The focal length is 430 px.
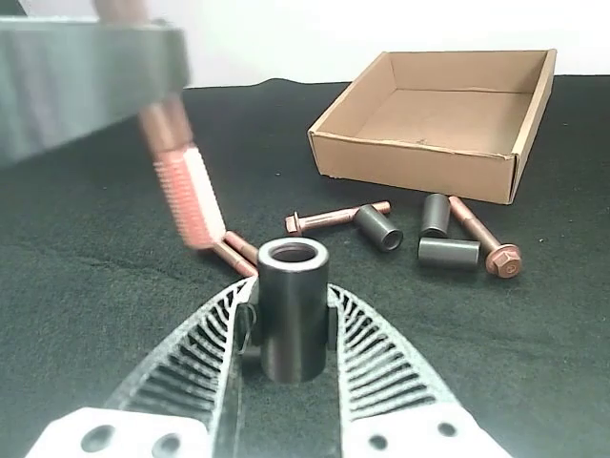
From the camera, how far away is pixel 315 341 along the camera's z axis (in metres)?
0.121

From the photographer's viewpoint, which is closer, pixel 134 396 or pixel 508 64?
pixel 134 396

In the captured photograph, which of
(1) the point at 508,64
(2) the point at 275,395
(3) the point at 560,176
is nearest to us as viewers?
(2) the point at 275,395

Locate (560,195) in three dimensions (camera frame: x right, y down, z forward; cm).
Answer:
(17.6, -1.8, 29.6)

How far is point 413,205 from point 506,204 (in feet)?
0.211

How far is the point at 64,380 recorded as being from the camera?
29.1cm

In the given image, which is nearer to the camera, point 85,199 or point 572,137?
point 572,137

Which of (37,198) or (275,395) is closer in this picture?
(275,395)

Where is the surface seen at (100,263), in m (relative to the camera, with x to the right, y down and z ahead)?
(-0.180, 0.037, 0.385)

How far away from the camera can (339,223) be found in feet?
1.087

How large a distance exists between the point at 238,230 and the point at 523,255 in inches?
8.55

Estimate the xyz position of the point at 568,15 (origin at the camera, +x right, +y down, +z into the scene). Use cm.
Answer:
(23.1, -17.9, 37.4)

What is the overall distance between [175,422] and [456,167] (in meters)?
0.269

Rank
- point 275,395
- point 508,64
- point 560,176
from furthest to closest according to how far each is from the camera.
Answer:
point 508,64 > point 560,176 > point 275,395

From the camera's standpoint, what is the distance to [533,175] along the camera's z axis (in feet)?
1.044

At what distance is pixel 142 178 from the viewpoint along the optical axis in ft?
1.556

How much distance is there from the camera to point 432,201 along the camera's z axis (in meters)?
0.307

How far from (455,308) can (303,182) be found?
189 millimetres

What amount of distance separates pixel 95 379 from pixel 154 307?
0.060 meters

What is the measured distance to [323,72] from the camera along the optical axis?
0.513 m

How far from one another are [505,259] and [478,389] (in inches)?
3.06

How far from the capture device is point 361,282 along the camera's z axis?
11.34 inches

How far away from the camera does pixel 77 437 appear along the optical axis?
0.072 m
